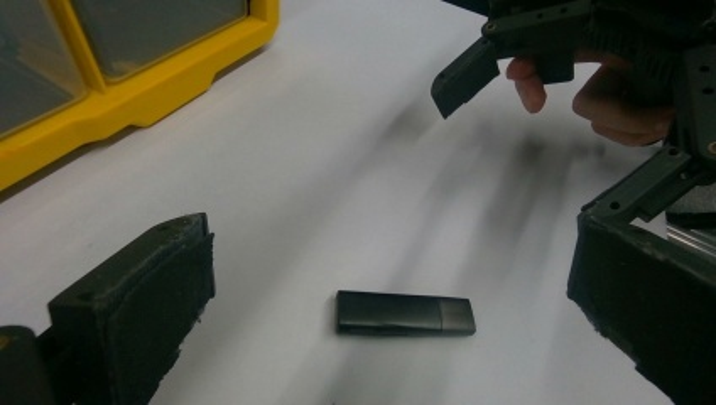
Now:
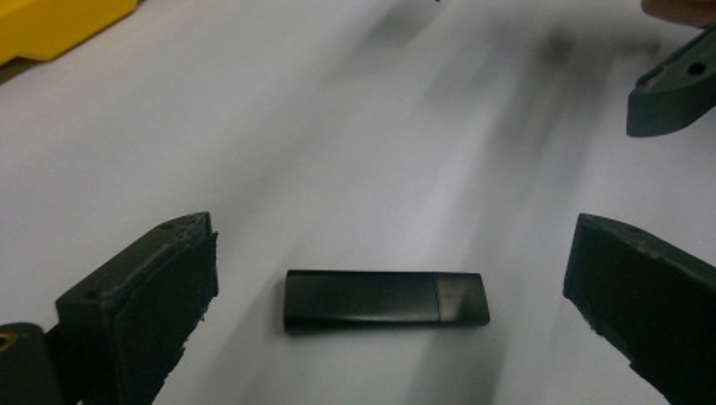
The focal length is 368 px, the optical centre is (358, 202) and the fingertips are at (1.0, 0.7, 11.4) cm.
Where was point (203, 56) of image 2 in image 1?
[263, 129]
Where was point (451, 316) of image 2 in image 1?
[449, 326]
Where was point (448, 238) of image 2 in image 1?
[454, 287]
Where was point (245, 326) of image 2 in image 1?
[308, 329]
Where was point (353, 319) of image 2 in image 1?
[383, 324]
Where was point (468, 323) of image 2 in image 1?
[461, 332]
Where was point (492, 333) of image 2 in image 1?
[477, 341]
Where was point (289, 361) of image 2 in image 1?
[338, 354]
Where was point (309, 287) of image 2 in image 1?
[353, 302]
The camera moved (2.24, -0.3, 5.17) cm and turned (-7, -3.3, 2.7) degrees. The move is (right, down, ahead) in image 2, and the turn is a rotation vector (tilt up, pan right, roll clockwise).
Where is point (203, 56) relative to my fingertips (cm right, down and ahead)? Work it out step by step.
Match in image 1: (263, 129)
Lens distortion: small
Without the rotation = (263, 129) rotated by (7, 3.3, -2.7) degrees = (278, 86)
Parallax in x = 278 - 203 = 75 px
Pixels from centre = 278 - 358 = -80 px
Depth = (focal length · move right - pixels from centre · move ahead) / parallax = (368 · 2.24 - (-80) · 5.17) / 75 = (824.32 - (-413.6)) / 75 = 1237.92 / 75 = 16.5 cm
Right of the camera = (x - centre x) · depth / focal length = (203 - 358) · 16.5 / 368 = -6.9 cm
Down from the camera = (y - centre y) · depth / focal length = (56 - 202) · 16.5 / 368 = -6.5 cm
Offset = (right, down, depth) - fingertips = (-6.9, -6.5, 16.5) - (1.0, 0.7, 11.4) = (-7.9, -7.2, 5.1) cm
Would closing now pinch that exact spot? no
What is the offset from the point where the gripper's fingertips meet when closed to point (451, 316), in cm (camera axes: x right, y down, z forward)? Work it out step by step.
Match in image 1: (449, 326)
Lens distortion: small
Without the rotation = (449, 326) rotated by (7, 3.3, -2.7) degrees = (473, 274)
Parallax in y = 274 - 316 = -42 px
Pixels from centre = 274 - 202 = 72 px
Depth = (focal length · move down - pixels from centre · move ahead) / parallax = (368 · (-0.3) - 72 · 5.17) / (-42) = (-110.4 - 372.24) / (-42) = -482.64 / (-42) = 11.5 cm
Right of the camera = (x - centre x) · depth / focal length = (451 - 358) · 11.5 / 368 = 2.9 cm
Down from the camera = (y - centre y) · depth / focal length = (316 - 202) · 11.5 / 368 = 3.6 cm
Offset = (right, down, depth) - fingertips = (2.9, 3.6, 11.5) - (1.0, 0.7, 11.4) = (1.9, 2.9, 0.1) cm
Would closing now pinch that exact spot? no
